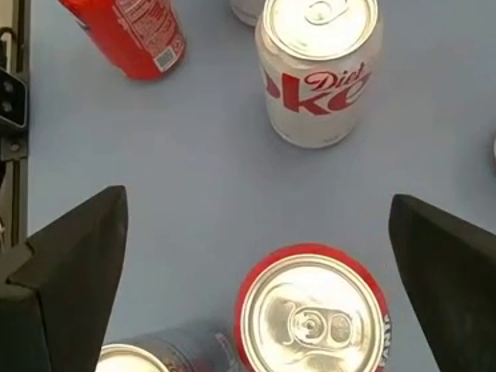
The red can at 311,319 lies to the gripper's right.
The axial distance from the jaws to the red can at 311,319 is 4cm.
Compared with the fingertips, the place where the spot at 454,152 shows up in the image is higher.
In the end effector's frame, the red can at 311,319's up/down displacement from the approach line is 7cm down.
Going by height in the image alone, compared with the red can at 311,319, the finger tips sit higher.
